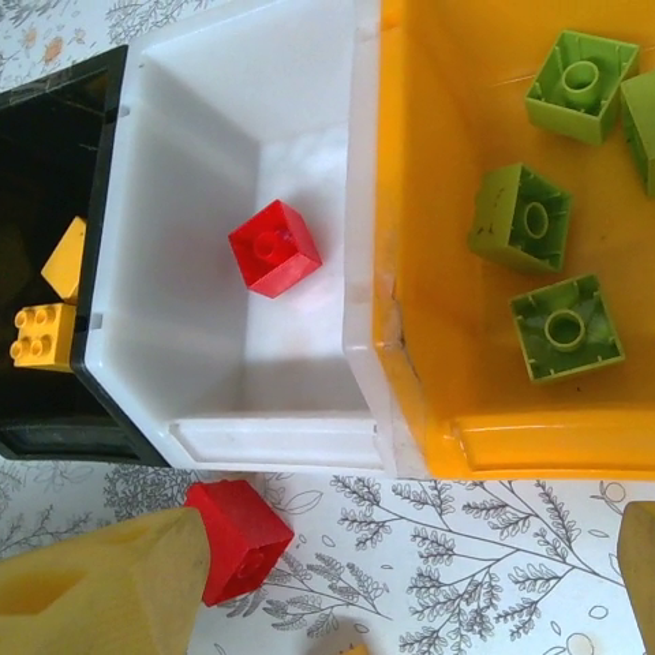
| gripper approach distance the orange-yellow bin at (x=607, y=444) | 5.9 cm. |
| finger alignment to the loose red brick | Left 6.8 cm / down 9.5 cm. |
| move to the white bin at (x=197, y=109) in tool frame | Left 9.7 cm / up 5.9 cm / forward 19.6 cm. |
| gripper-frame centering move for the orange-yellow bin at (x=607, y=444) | Right 5.9 cm / down 2.7 cm. |
